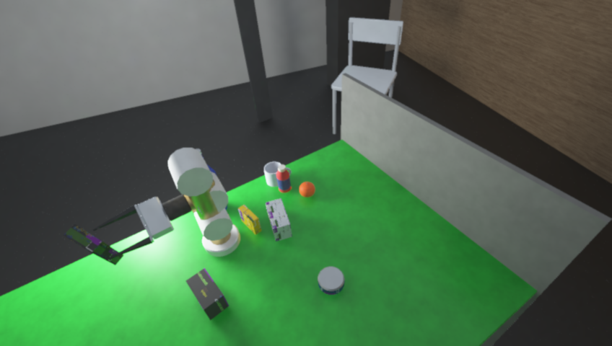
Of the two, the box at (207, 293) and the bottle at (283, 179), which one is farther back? The bottle
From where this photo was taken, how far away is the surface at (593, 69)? 207.4 cm
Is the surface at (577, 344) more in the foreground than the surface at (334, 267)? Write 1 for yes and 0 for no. 0
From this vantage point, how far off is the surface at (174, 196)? 234.0 cm
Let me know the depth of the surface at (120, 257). 96.8 cm
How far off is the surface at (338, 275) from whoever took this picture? 100.0 cm
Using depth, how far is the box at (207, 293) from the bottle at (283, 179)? 52.1 cm
